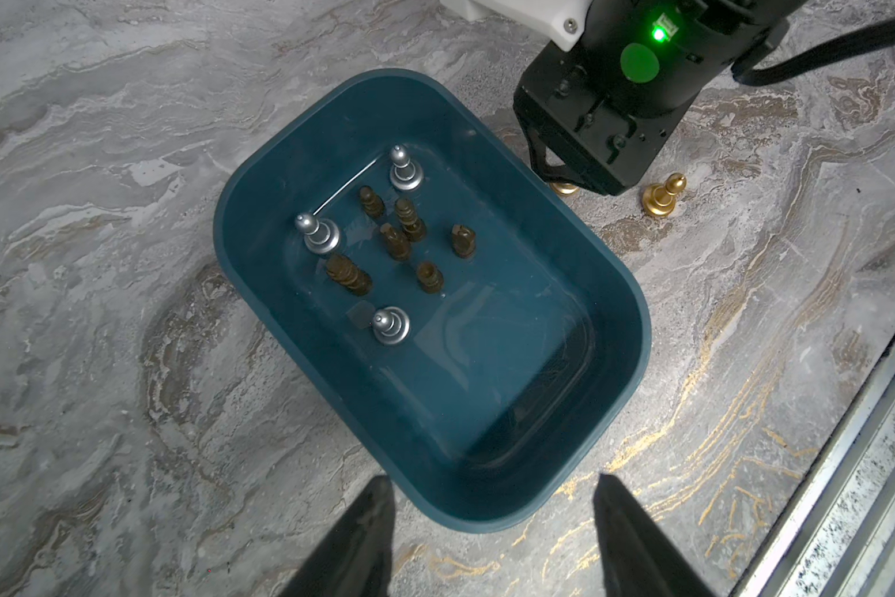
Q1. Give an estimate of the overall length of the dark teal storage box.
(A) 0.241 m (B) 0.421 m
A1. (A)

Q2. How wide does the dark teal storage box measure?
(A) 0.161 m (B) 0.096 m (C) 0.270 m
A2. (A)

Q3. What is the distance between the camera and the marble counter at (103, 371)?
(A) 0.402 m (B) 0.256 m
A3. (B)

